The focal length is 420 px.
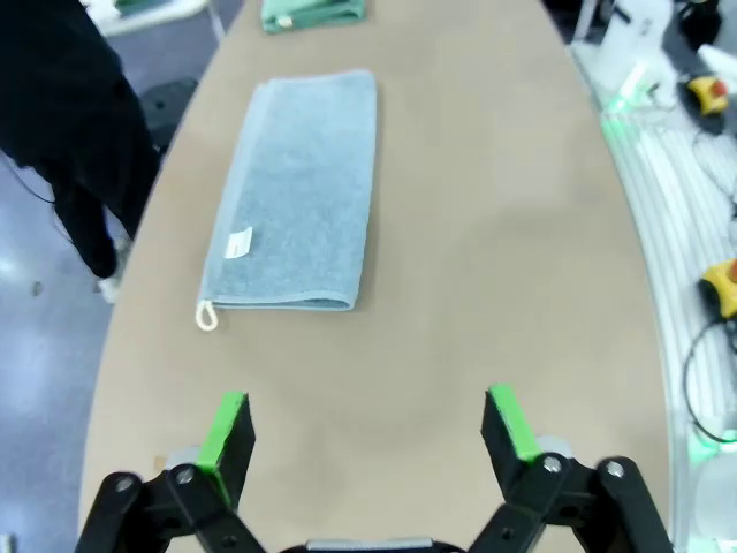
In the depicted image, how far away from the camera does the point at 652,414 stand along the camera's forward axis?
1.080 ft

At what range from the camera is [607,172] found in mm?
454

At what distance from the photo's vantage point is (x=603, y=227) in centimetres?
42.1

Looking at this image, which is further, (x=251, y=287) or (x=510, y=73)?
(x=510, y=73)

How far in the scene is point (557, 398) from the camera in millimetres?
349

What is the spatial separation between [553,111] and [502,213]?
206mm

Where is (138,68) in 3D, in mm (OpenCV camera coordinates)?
(-1460, -1380, 2148)

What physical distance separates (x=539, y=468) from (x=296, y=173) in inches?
17.31

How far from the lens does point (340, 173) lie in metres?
0.463

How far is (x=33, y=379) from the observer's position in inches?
51.78

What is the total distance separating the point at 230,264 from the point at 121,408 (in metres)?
0.196

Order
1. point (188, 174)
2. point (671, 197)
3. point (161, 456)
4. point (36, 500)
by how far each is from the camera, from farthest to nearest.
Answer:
point (36, 500) → point (671, 197) → point (188, 174) → point (161, 456)

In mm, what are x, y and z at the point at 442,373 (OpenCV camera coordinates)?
(69, 81, 369)

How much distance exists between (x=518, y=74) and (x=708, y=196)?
459 mm

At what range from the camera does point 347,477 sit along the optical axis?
335 millimetres

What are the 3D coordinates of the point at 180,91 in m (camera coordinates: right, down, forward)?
(-0.682, -0.703, 1.312)

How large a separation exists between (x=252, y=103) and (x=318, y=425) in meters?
0.441

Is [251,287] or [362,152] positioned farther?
[362,152]

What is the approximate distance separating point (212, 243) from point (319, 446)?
249 mm

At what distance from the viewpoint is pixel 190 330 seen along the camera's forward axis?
403 mm

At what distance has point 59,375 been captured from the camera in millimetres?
1320

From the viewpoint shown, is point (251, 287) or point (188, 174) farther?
point (188, 174)

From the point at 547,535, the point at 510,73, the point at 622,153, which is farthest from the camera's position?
the point at 622,153
